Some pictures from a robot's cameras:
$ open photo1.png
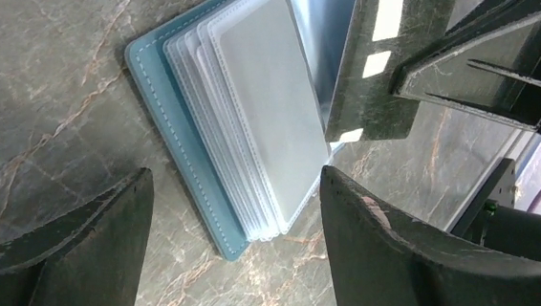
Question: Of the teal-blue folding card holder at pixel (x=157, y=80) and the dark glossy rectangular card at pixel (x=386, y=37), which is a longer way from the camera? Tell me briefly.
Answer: The dark glossy rectangular card.

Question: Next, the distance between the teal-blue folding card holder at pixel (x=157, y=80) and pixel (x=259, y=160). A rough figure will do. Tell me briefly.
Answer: My estimate is 5 cm.

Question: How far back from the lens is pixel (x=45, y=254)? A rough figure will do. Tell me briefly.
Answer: Close to 7 cm.

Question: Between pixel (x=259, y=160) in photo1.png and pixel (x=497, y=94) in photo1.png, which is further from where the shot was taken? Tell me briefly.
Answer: I'd go with pixel (x=497, y=94) in photo1.png.

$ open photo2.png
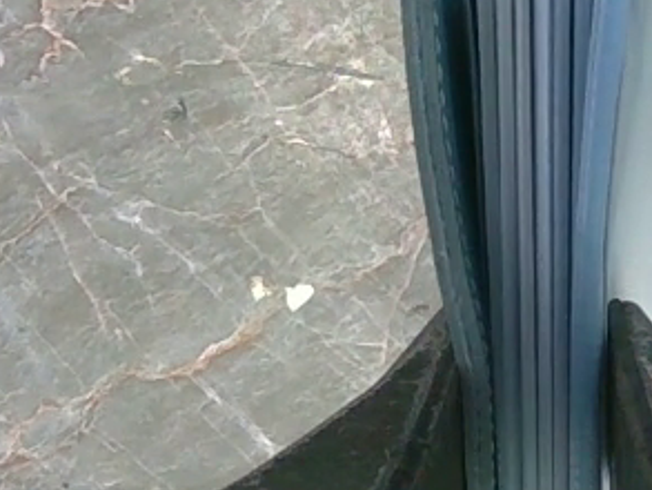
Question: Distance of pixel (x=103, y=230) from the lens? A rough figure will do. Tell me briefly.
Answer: 20 cm or so.

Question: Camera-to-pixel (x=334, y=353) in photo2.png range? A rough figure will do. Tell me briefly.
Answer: 20 cm or so.

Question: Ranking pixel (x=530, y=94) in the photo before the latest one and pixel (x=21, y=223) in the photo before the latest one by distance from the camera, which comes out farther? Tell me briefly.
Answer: Pixel (x=530, y=94) in the photo before the latest one sits farther back.

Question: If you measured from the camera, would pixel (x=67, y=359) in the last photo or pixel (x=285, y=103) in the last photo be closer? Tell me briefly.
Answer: Going with pixel (x=285, y=103) in the last photo.

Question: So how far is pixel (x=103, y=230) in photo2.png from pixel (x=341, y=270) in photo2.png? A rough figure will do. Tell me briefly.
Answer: About 5 cm.

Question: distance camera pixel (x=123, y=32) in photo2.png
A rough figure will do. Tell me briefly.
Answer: 18 cm or so.

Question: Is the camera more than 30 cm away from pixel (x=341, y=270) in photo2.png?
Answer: No.

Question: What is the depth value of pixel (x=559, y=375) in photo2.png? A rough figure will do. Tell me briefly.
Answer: Roughly 12 cm.

